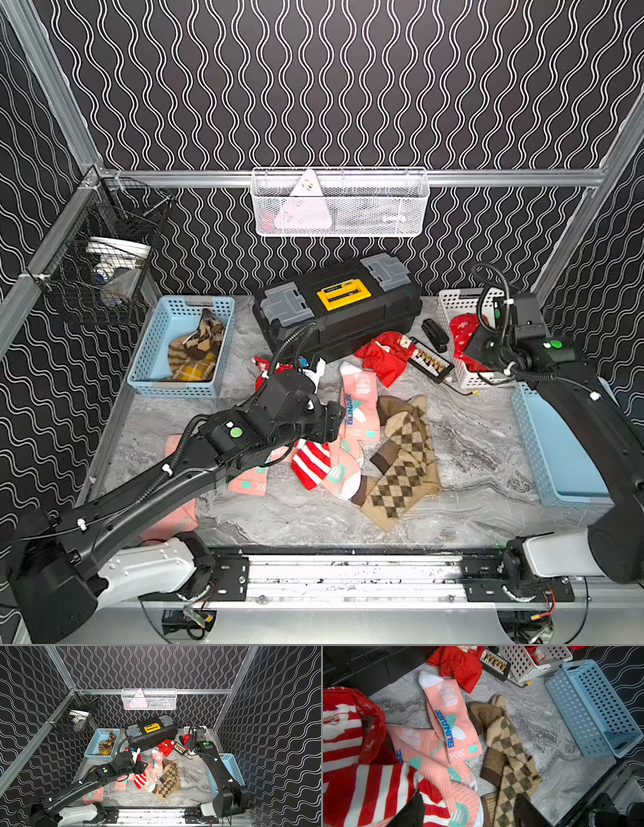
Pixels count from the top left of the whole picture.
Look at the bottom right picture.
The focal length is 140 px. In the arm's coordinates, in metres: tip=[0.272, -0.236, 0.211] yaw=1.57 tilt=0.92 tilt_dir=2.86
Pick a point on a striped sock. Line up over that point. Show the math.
Striped sock: at (367, 789)
Spot straight below the gripper: (439, 794)
Error right in the image ≈ -0.098 m
Error up in the image ≈ 0.008 m
Image right, in the arm's axes = (cos(yaw), sin(yaw)) = (cos(1.57), sin(1.57)) = (0.001, 1.000)
Image up, in the arm's axes = (-sin(yaw), cos(yaw)) = (-1.000, 0.001)
Move = error right × image right + error up × image up = -0.098 × (0.001, 1.000) + 0.008 × (-1.000, 0.001) = (-0.008, -0.098) m
New position = tip + move = (0.272, -0.236) + (-0.008, -0.098) = (0.264, -0.334) m
Distance to move = √((-0.008)² + (-0.098)²) = 0.098 m
Lined up before the move (within 0.02 m)? 0.098 ≥ 0.02, so no
